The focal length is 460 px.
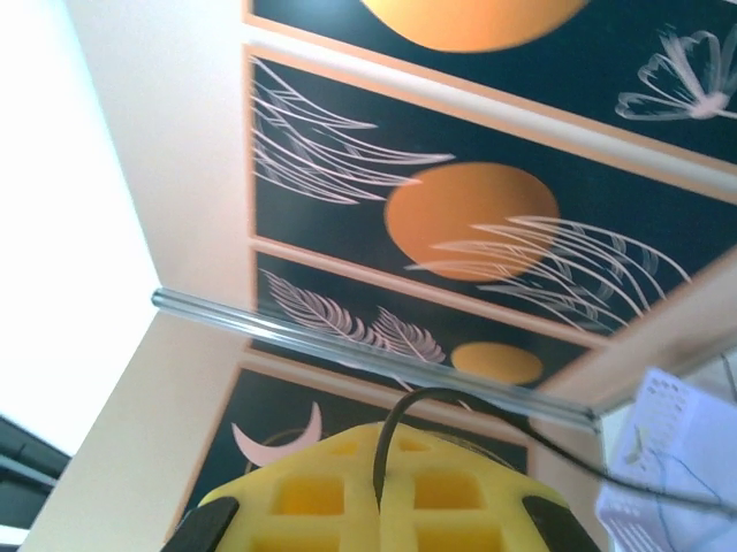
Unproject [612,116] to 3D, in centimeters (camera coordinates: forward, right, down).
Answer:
(45.3, 24.5, -16.5)

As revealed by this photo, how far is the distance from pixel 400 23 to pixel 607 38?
0.18 m

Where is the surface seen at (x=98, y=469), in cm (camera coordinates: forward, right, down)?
(76.4, -45.8, 32.1)

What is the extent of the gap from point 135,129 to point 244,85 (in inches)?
7.59

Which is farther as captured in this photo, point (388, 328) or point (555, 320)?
point (388, 328)

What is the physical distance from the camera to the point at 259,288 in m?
0.86

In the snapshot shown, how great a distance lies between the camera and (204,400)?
0.86 meters

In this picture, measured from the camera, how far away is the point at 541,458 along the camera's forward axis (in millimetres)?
925

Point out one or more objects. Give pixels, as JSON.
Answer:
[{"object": "black cable", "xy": [439, 392]}]

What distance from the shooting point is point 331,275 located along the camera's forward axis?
0.78 meters

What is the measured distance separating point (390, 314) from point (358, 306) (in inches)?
2.41

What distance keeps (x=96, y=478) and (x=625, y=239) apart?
2.931 ft

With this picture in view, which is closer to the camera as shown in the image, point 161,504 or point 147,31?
point 147,31

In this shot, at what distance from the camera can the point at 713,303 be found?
634 mm

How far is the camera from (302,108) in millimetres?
522

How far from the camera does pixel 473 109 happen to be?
0.48 m

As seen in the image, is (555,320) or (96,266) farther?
(96,266)

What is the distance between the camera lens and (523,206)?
56.9 cm
